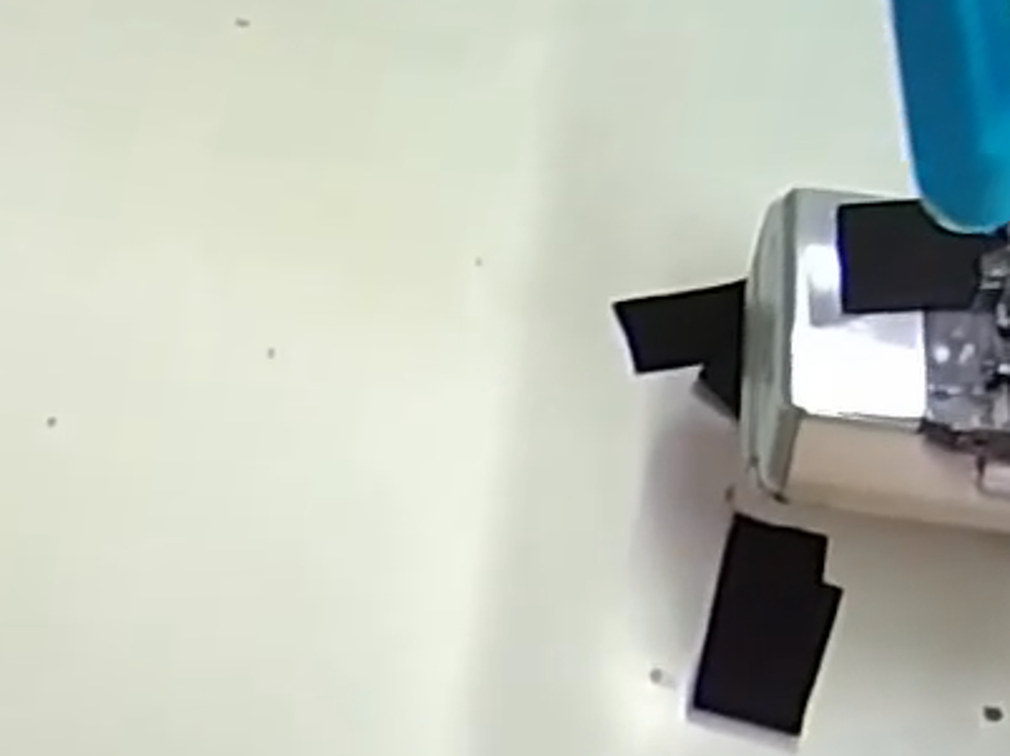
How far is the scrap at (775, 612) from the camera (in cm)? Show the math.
Endpoints: (794, 527), (744, 724)
Real size ≈ 6.0 cm
Apparent size = √((794 - 744)² + (724 - 527)²) = 203 px
Focal length ≈ 1470 px
Depth = focal length · real size / apparent size = 1470 · 6.0 / 203 = 43.4 cm
